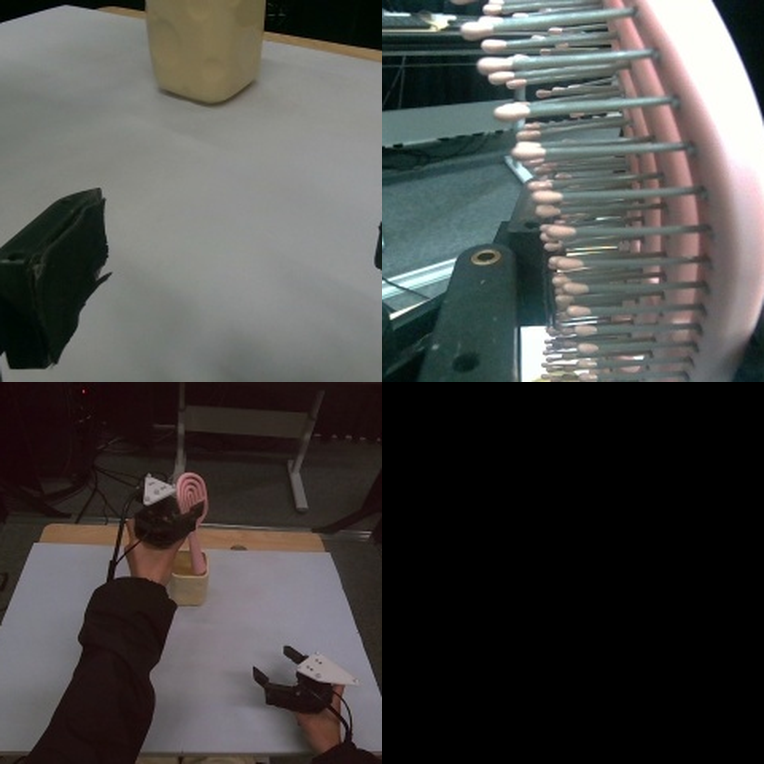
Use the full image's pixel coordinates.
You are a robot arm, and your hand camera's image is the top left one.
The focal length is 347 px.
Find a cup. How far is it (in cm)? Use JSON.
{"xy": [204, 48], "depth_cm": 26.7}
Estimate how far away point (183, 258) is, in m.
0.180
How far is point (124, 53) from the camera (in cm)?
41.2
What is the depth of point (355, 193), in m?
0.213
